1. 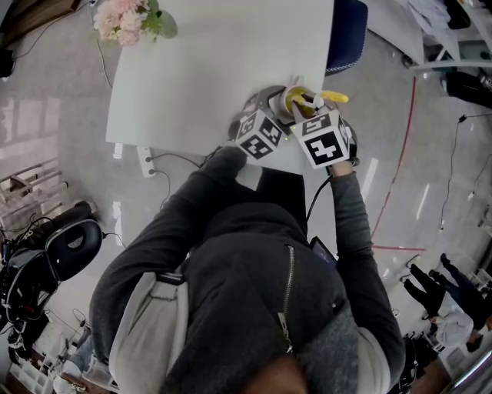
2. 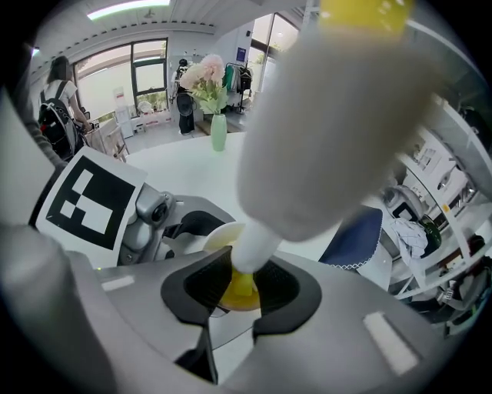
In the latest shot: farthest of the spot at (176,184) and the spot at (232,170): the spot at (232,170)
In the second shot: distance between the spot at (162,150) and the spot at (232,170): 29.7cm
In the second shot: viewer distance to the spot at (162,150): 37.0cm
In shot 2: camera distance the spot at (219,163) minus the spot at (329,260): 15.9cm
